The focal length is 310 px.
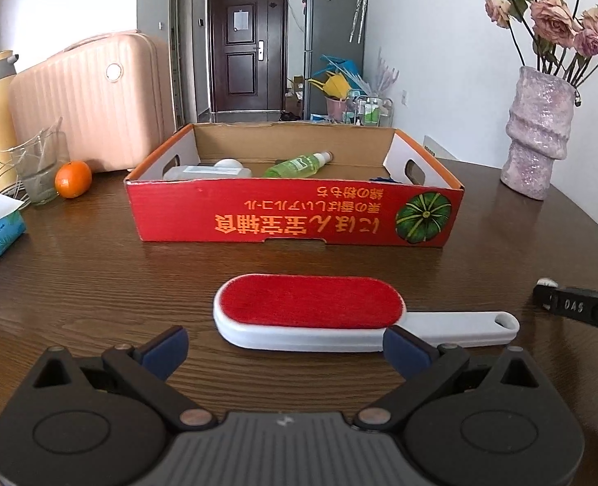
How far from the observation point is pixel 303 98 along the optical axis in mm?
2845

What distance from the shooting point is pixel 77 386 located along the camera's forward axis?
0.059 m

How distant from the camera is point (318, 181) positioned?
253mm

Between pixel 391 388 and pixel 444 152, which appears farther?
pixel 444 152

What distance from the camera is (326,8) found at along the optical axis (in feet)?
7.203

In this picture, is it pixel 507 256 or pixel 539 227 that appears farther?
pixel 539 227

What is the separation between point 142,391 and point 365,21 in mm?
3119

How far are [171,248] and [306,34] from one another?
2847mm

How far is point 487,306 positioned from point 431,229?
3.73 inches

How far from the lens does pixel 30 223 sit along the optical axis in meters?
0.319

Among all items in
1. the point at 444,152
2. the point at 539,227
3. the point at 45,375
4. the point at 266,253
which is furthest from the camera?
the point at 444,152

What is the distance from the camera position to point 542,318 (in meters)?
0.218

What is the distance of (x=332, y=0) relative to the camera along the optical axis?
214.0 cm

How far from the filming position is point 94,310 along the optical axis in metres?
0.211

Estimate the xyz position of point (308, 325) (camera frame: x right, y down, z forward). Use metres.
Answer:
(0.006, 0.050, 0.182)

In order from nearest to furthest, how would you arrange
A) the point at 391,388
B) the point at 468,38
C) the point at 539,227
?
the point at 391,388 → the point at 539,227 → the point at 468,38

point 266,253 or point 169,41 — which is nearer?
point 266,253

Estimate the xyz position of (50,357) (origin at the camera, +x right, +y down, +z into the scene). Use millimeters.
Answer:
(-77, 35, 67)

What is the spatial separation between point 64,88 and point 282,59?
14.267 feet

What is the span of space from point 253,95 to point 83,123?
14.361 feet

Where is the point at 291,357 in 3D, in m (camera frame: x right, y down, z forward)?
(-0.005, 0.075, 0.192)

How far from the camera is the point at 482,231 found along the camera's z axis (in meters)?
0.340

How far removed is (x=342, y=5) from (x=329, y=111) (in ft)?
3.562
